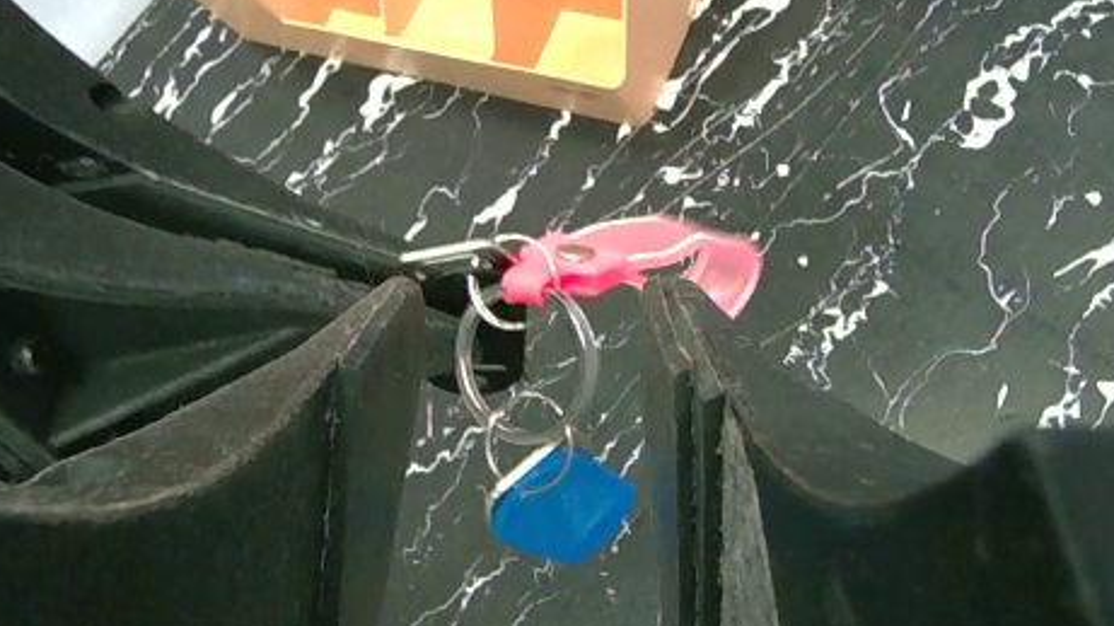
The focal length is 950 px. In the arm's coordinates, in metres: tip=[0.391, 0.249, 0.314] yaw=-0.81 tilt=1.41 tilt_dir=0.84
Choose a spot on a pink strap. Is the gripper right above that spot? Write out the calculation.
Pink strap: pixel (610, 254)
Spot straight below the gripper: (834, 549)
Gap right in the picture ≈ 0.001 m
Gap up in the picture ≈ 0.020 m
Picture right, in the arm's axes = (cos(yaw), sin(yaw)) = (cos(-0.81), sin(-0.81)) = (0.689, -0.724)
Picture up, in the arm's axes = (-sin(yaw), cos(yaw)) = (0.724, 0.689)
Move = gap right × picture right + gap up × picture up = 0.001 × (0.689, -0.724) + 0.020 × (0.724, 0.689) = (0.015, 0.013) m
Target = tip + move = (0.391, 0.249) + (0.015, 0.013) = (0.406, 0.262) m
Length of the move = √(0.015² + 0.013²) = 0.01985 m
Lined up (within 0.02 m)? 0.01985 < 0.02, so yes
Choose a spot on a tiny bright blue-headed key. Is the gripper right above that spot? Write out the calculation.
Tiny bright blue-headed key: pixel (561, 513)
Spot straight below the gripper: (834, 549)
Gap right in the picture ≈ -0.011 m
Gap up in the picture ≈ -0.026 m, ignoring height (the point only appears above the landing spot because of the viewpoint)
Picture right, in the arm's axes = (cos(yaw), sin(yaw)) = (cos(-0.81), sin(-0.81)) = (0.689, -0.724)
Picture up, in the arm's axes = (-sin(yaw), cos(yaw)) = (0.724, 0.689)
Move = gap right × picture right + gap up × picture up = -0.011 × (0.689, -0.724) + (-0.026) × (0.724, 0.689) = (-0.026, -0.010) m
Target = tip + move = (0.391, 0.249) + (-0.026, -0.010) = (0.365, 0.239) m
Length of the move = √((-0.026)² + (-0.010)²) = 0.028 m
Lined up (within 0.02 m)? 0.028 ≥ 0.02, so no
